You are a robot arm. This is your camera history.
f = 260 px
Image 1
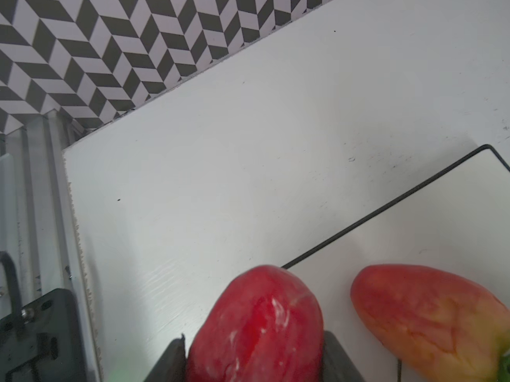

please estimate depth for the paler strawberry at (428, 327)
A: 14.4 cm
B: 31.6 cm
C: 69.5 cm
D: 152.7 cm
A
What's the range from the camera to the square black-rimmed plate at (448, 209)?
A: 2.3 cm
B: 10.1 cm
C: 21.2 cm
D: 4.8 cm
C
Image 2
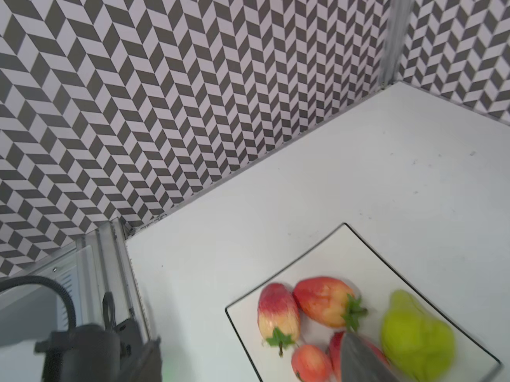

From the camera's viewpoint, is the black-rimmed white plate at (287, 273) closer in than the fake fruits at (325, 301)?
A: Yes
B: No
B
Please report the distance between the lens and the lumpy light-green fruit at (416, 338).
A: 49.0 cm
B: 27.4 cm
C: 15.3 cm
B
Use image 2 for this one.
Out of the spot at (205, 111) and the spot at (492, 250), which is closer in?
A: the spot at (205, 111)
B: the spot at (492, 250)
B
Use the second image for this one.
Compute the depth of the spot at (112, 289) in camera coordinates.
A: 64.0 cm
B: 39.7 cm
B
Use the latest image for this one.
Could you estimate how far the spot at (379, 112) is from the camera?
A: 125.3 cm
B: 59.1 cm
B
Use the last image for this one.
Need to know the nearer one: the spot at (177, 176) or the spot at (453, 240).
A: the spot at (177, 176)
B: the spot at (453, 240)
B
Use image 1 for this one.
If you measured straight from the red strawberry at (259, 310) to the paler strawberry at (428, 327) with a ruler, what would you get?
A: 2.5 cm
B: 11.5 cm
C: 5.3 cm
B
